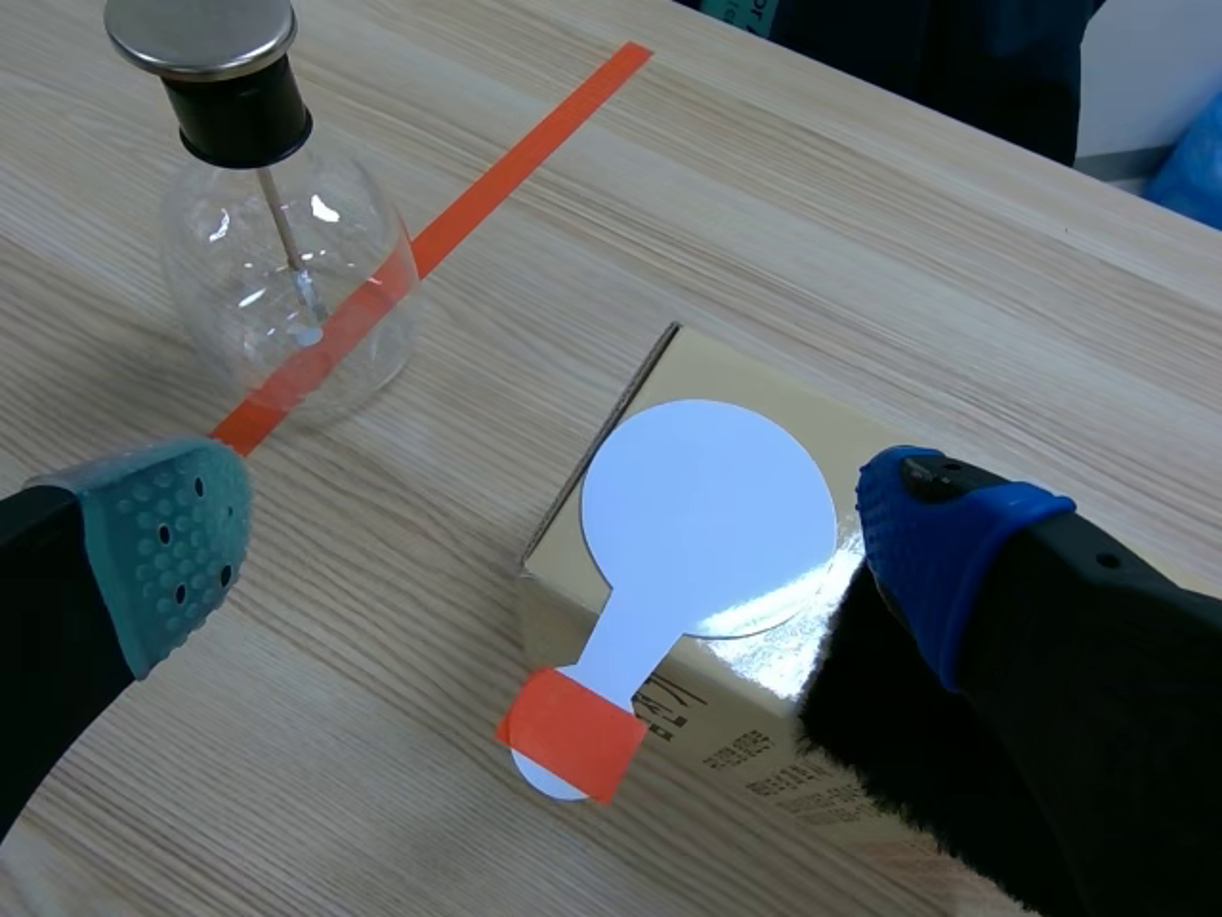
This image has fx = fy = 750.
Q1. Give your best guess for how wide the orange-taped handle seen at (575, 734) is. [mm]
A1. 21mm

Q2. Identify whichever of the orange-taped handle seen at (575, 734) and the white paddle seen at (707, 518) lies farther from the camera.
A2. The white paddle

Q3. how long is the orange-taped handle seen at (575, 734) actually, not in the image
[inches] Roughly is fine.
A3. 1in

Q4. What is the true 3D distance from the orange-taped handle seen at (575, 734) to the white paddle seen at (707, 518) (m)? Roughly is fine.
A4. 0.07m

